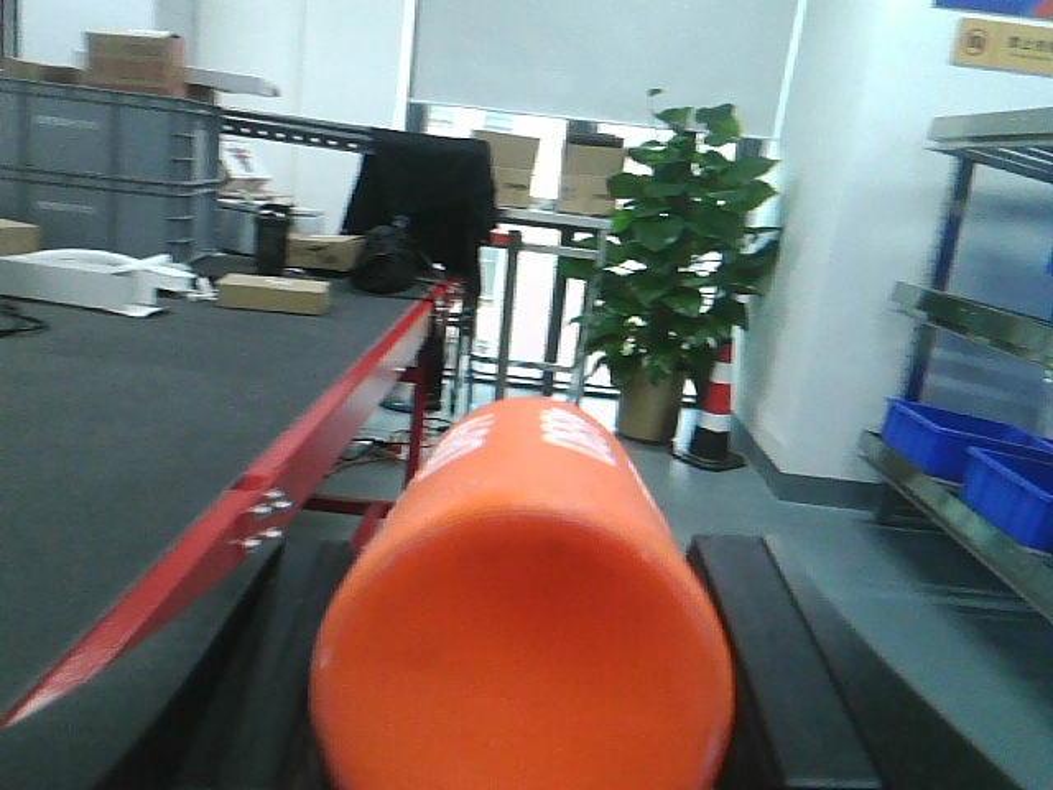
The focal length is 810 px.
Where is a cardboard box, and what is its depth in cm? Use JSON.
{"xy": [247, 292], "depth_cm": 182.9}
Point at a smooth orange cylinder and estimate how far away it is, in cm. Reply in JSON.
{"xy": [520, 637], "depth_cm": 8.5}
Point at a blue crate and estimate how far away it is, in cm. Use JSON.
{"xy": [1007, 489], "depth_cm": 222.9}
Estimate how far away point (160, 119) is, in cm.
212.9
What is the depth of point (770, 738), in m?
0.075
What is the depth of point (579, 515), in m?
0.085
